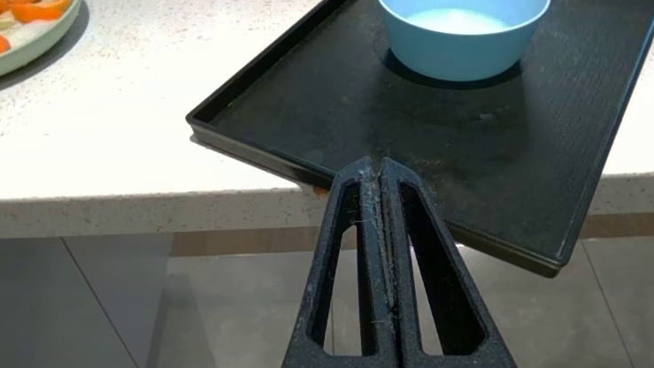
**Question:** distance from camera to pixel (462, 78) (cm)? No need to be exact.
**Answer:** 41 cm

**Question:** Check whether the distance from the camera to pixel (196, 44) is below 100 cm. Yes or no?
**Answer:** Yes

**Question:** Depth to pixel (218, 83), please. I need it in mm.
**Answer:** 425 mm

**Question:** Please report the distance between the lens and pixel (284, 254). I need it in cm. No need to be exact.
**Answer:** 132 cm

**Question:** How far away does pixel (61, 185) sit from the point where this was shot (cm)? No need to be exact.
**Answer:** 35 cm

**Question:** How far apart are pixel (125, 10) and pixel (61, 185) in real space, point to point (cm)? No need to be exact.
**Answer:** 21 cm

